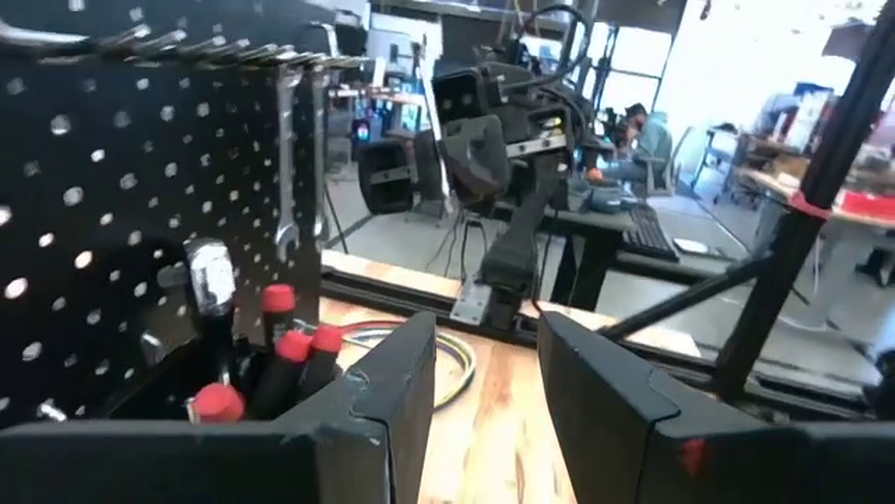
From the wrist camera view, how far is the wrench at (287,77) from the fingertips, in cm? Roughly is fine.
23 cm from the fingertips.

